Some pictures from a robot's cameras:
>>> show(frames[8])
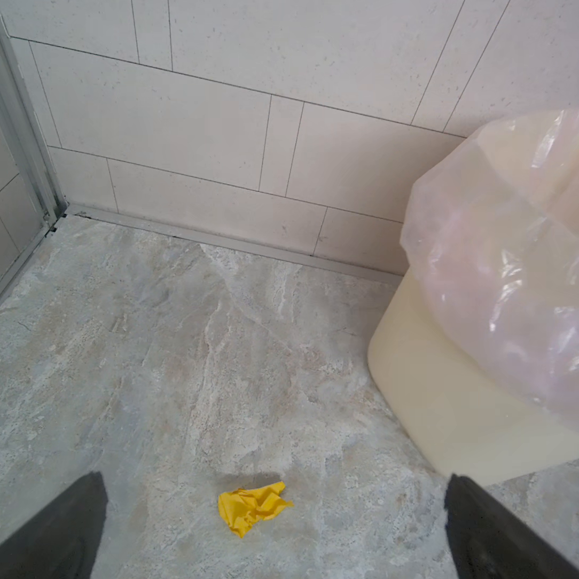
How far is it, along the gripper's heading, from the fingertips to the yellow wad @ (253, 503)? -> 14.0 cm
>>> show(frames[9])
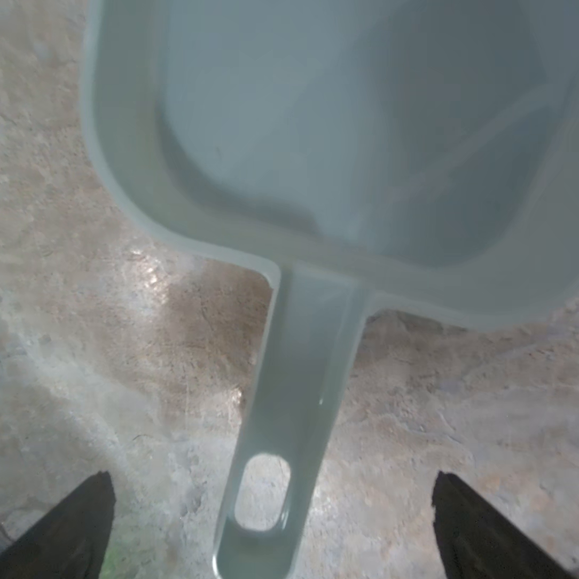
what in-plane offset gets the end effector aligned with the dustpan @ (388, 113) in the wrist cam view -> 3.2 cm to the right, 8.4 cm up
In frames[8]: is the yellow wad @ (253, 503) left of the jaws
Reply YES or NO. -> YES
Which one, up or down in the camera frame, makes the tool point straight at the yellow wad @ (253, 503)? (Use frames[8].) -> down
